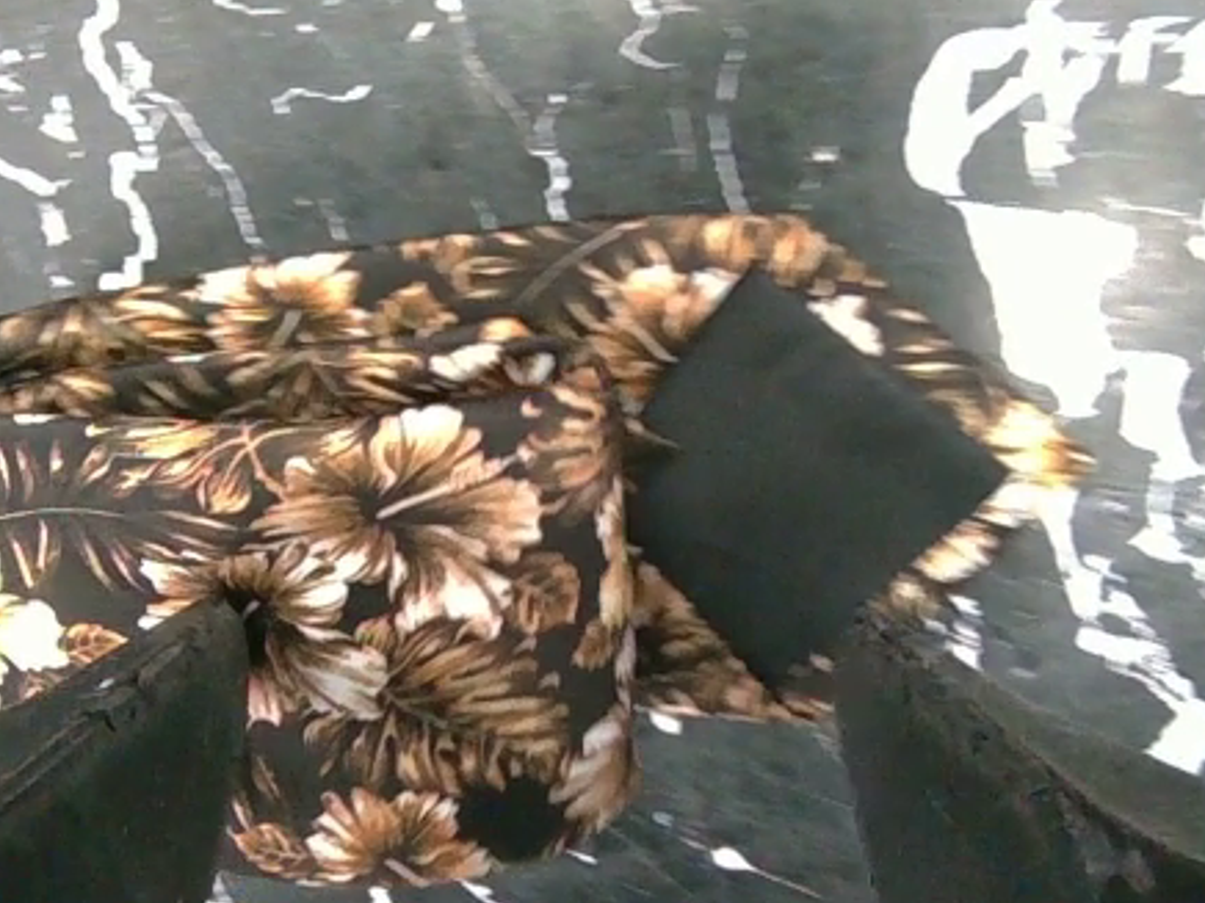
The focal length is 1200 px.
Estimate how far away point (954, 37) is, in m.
0.146
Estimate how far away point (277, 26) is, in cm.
16.0
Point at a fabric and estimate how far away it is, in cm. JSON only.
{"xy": [321, 437], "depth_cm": 13.0}
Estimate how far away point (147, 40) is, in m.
0.165
